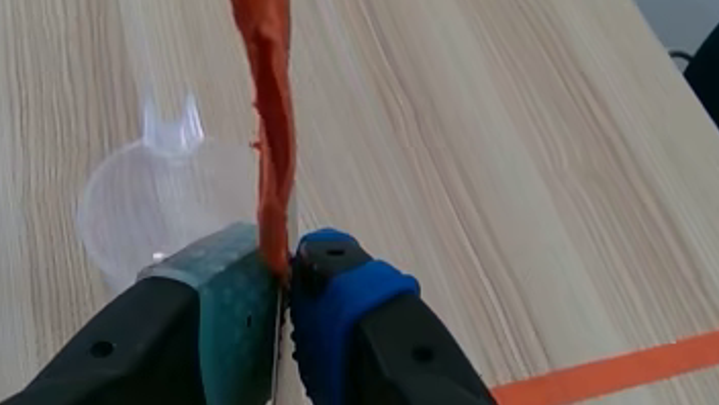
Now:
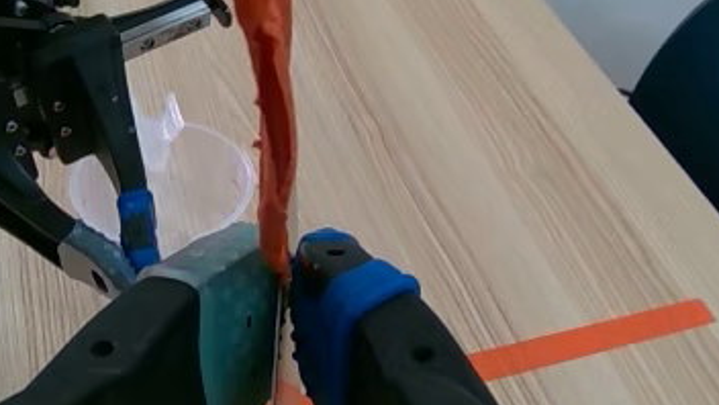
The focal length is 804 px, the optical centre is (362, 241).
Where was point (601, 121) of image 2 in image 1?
[659, 109]
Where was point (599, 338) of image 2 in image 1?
[640, 369]
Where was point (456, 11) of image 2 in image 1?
out of view
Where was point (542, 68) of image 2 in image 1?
[597, 42]
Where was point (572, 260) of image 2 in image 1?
[617, 277]
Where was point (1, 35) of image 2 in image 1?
moved
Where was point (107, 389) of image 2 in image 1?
on the gripper
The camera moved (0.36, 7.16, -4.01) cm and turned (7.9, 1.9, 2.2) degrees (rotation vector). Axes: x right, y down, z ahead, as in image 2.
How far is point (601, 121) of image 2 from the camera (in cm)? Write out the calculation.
In image 1: (659, 109)
Lens distortion: small
With the camera's turn undone = (659, 109) rotated by (-7.9, -1.9, -2.2) degrees = (622, 211)
Disparity in y = 211 − 121 = 90 px
Pixels from centre = 211 − 241 = -30 px
Depth = (focal length × move down − pixels from centre × move ahead) / disparity = (804 × 7.16 − (-30) × (-4.01)) / 90 = (5756.64 − 120.3) / 90 = 5636.34 / 90 = 62.6 cm
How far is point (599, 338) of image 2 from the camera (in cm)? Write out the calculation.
In image 1: (640, 369)
Lens distortion: small
With the camera's turn undone = (640, 369) rotated by (-7.9, -1.9, -2.2) degrees = (626, 473)
Disparity in y = 473 − 338 = 135 px
Pixels from centre = 473 − 241 = 232 px
Depth = (focal length × move down − pixels from centre × move ahead) / disparity = (804 × 7.16 − 232 × (-4.01)) / 135 = (5756.64 − (-930.32)) / 135 = 6686.96 / 135 = 49.5 cm
